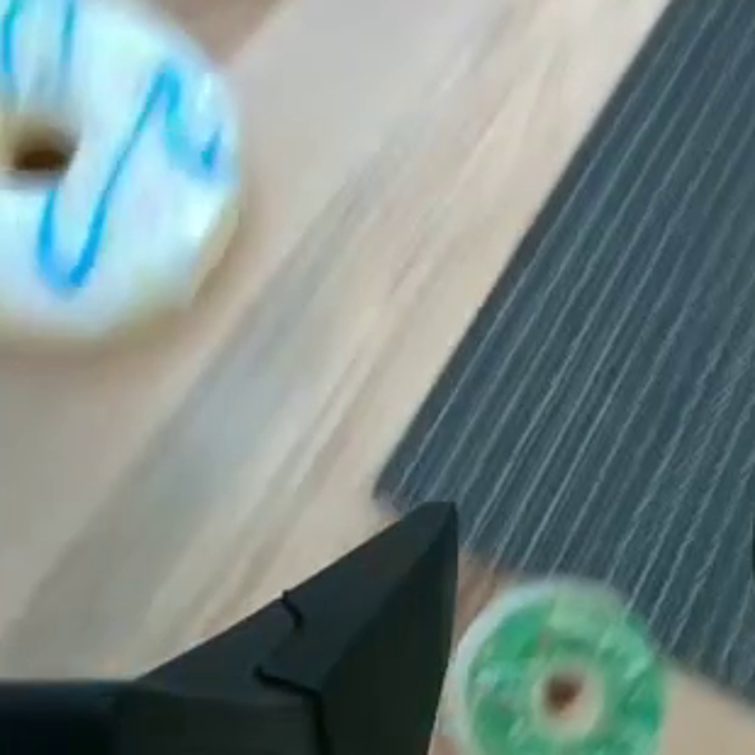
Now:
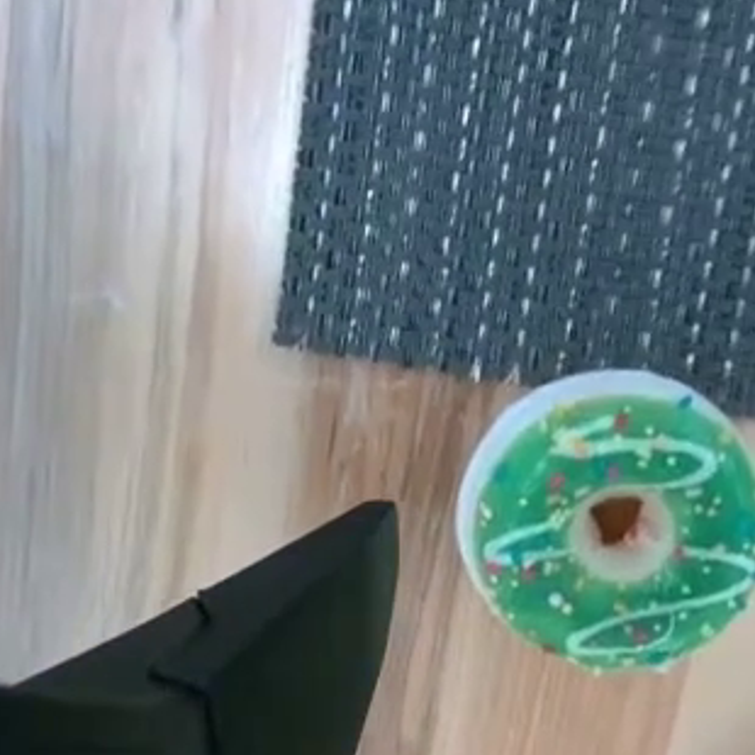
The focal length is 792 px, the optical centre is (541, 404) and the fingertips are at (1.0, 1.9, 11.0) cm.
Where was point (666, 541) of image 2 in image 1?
[594, 717]
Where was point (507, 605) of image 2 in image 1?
[480, 725]
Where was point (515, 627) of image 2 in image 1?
[480, 746]
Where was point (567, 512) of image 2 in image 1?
[538, 671]
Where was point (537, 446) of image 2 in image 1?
[539, 612]
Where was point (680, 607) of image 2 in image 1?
out of view
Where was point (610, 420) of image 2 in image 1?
[591, 608]
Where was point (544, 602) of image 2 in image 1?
[505, 732]
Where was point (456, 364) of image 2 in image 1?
[484, 549]
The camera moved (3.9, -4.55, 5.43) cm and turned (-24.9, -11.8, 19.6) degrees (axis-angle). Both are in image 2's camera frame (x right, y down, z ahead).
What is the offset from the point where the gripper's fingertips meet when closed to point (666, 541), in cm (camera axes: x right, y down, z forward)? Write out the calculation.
Match in image 1: (594, 717)
Lens distortion: small
With the camera's turn undone = (594, 717) rotated by (24.9, 11.8, -19.6) degrees = (796, 306)
Parallax in y = 306 − 541 = -235 px
Pixels from centre = 306 − 404 = -98 px
Depth = (focal length × move down − pixels from centre × move ahead) / parallax = (792 × (-4.55) − (-98) × 5.43) / (-235) = (-3603.6 − (-532.14)) / (-235) = -3071.46 / (-235) = 13.1 cm
Right of the camera = (x − centre x) × depth / focal length = (666 − 541) × 13.1 / 792 = 2.1 cm
Down from the camera = (y − centre y) × depth / focal length = (541 − 404) × 13.1 / 792 = 2.3 cm
From the fingertips = (right, down, depth) − fingertips = (2.1, 2.3, 13.1) − (1.0, 1.9, 11.0) = (1.1, 0.4, 2.1) cm
Between the fingers? no
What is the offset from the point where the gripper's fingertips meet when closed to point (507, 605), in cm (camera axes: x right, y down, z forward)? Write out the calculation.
Match in image 1: (480, 725)
Lens distortion: small
With the camera's turn undone = (480, 725) rotated by (24.9, 11.8, -19.6) degrees = (690, 346)
Parallax in y = 346 − 605 = -259 px
Pixels from centre = 346 − 404 = -58 px
Depth = (focal length × move down − pixels from centre × move ahead) / parallax = (792 × (-4.55) − (-58) × 5.43) / (-259) = (-3603.6 − (-314.94)) / (-259) = -3288.66 / (-259) = 12.7 cm
Right of the camera = (x − centre x) × depth / focal length = (507 − 541) × 12.7 / 792 = -0.5 cm
Down from the camera = (y − centre y) × depth / focal length = (605 − 404) × 12.7 / 792 = 3.2 cm
From the fingertips = (right, down, depth) − fingertips = (-0.5, 3.2, 12.7) − (1.0, 1.9, 11.0) = (-1.5, 1.3, 1.7) cm
Between the fingers? no
